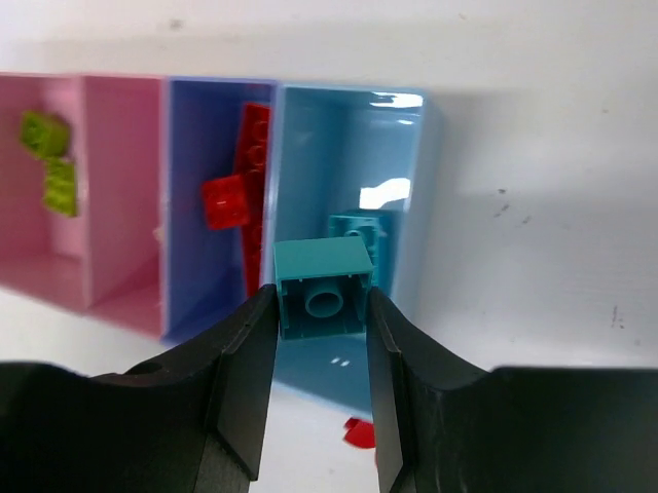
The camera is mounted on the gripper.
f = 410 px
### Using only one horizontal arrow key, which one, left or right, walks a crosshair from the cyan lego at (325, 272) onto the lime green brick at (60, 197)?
left

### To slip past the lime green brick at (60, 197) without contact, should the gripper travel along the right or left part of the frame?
right

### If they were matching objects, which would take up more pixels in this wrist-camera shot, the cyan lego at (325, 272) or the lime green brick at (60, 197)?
the cyan lego

